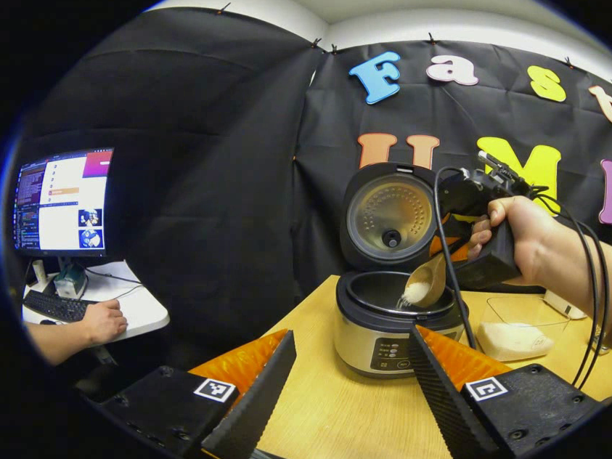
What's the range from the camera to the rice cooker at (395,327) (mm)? 244
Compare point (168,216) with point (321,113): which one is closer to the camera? point (168,216)
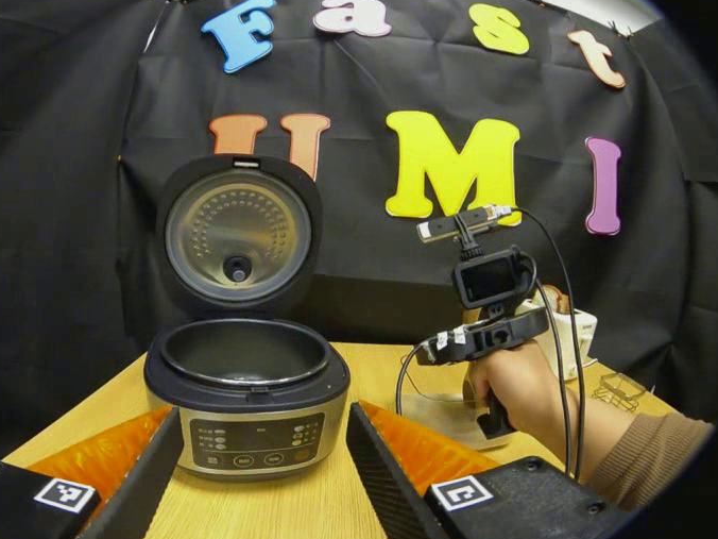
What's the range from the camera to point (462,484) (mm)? 75
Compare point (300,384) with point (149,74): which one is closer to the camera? point (300,384)
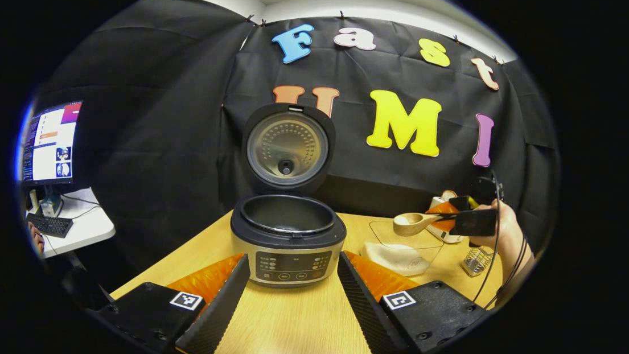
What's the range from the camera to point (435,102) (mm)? 600
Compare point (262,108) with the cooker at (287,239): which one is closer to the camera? cooker at (287,239)
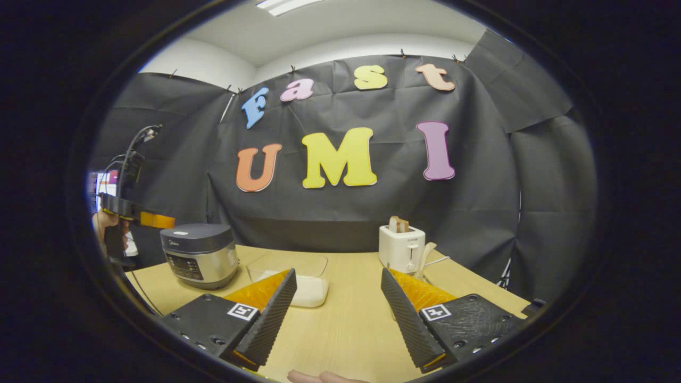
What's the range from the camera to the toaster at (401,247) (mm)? 507
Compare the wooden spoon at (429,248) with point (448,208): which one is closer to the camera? wooden spoon at (429,248)
